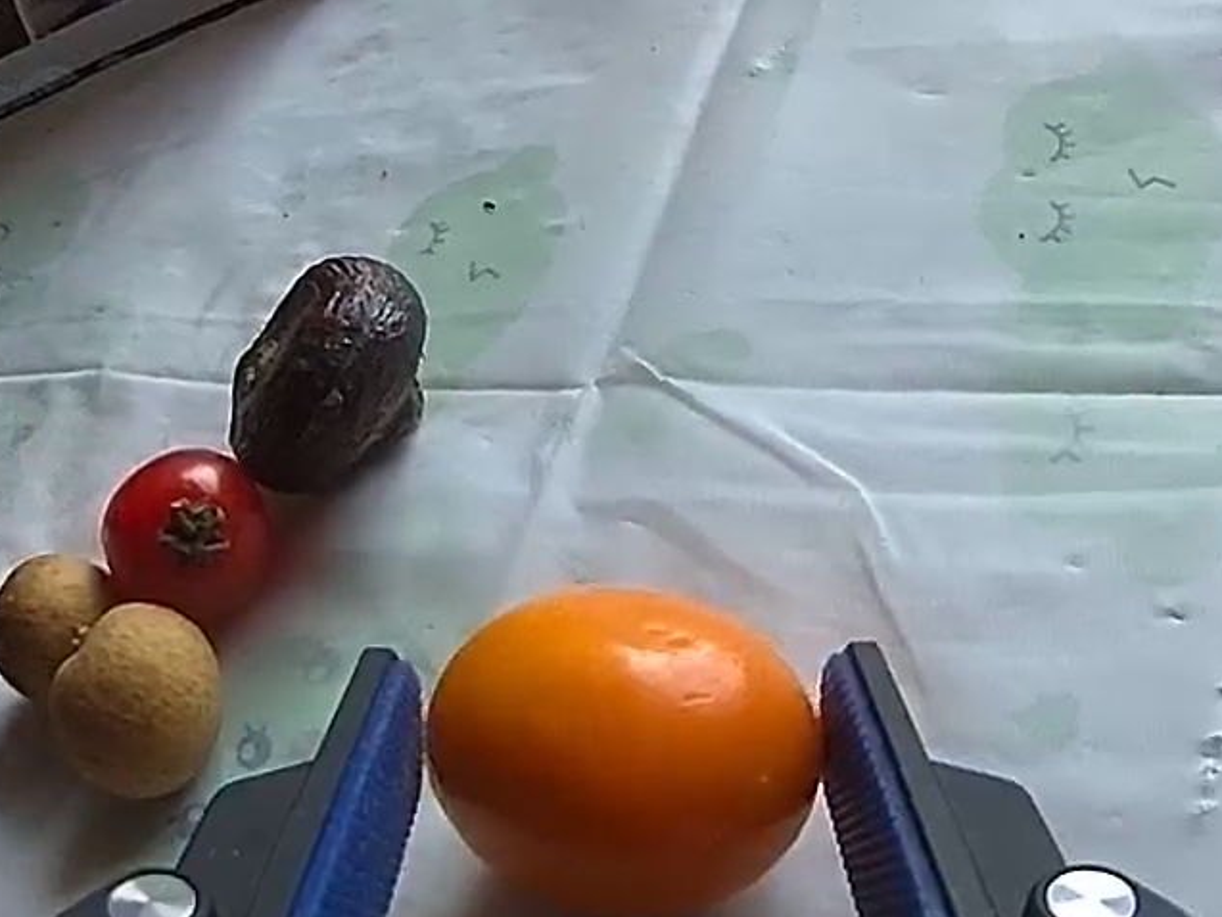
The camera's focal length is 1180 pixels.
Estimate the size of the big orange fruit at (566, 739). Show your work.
Physical size ≈ 4.0 cm
Edges: (428, 705), (814, 801)
Size in the image = sqrt((814 - 428)^2 + (801 - 705)^2) = 398 px
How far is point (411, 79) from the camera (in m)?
0.290
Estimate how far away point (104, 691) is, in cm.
15.2
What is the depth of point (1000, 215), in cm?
19.2
